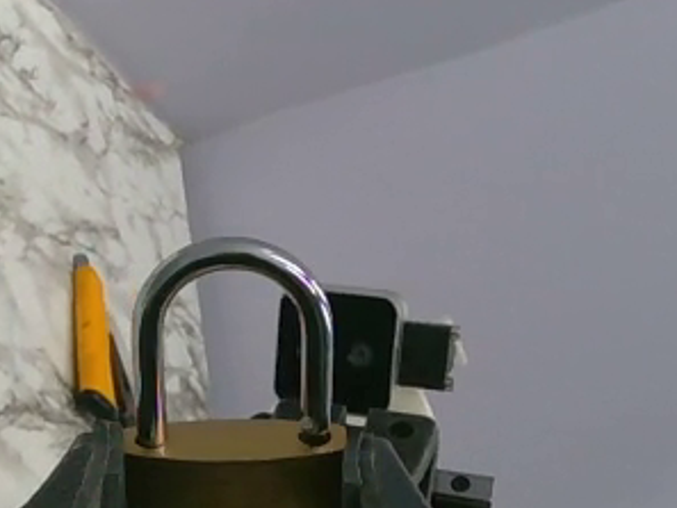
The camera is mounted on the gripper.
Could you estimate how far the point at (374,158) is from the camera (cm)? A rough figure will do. It's roughly 98 cm from the lens.
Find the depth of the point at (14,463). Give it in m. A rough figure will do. The camera is 0.54 m from the point at (14,463).
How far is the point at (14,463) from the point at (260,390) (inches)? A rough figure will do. It's about 16 in.
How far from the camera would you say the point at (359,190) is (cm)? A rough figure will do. Somewhere near 97 cm.
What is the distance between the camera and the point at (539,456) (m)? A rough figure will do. Depth: 0.82 m.
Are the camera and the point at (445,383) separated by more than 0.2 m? Yes
